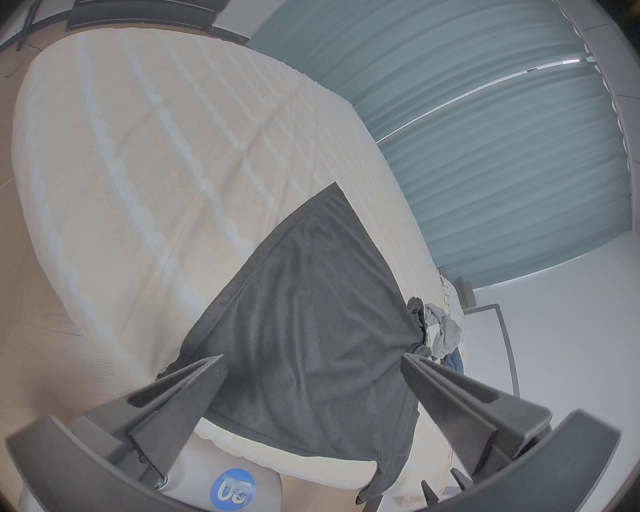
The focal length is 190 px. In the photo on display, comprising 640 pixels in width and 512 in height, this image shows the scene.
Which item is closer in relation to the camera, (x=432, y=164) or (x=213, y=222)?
(x=213, y=222)

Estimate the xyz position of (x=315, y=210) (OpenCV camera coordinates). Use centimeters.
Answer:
(-0.8, -7.4, 30.9)

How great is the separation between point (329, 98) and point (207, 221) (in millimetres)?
898

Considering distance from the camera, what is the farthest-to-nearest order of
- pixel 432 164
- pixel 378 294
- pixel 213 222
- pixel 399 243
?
pixel 432 164
pixel 399 243
pixel 378 294
pixel 213 222

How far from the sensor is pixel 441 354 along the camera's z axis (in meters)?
0.599

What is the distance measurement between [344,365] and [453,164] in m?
1.663

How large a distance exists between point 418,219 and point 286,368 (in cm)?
174.4

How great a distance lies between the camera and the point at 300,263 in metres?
0.245

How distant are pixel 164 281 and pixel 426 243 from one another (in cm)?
193.7

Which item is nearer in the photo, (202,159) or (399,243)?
(202,159)

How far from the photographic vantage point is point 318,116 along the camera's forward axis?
507mm

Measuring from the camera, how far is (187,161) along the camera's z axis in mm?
164

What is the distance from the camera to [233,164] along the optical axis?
0.211 metres

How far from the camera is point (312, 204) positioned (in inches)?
12.25

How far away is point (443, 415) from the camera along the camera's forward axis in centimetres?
5.0

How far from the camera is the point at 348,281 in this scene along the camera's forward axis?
0.318 meters

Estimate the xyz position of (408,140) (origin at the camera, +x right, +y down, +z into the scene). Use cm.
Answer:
(68.6, -89.6, 129.3)

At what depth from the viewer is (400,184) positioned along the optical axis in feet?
4.914

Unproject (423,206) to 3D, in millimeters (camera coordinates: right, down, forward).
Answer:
(888, -432, 1514)

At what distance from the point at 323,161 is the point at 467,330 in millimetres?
1769

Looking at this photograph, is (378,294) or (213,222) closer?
(213,222)

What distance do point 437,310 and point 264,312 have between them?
0.792m

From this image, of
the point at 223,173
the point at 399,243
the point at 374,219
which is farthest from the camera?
the point at 399,243
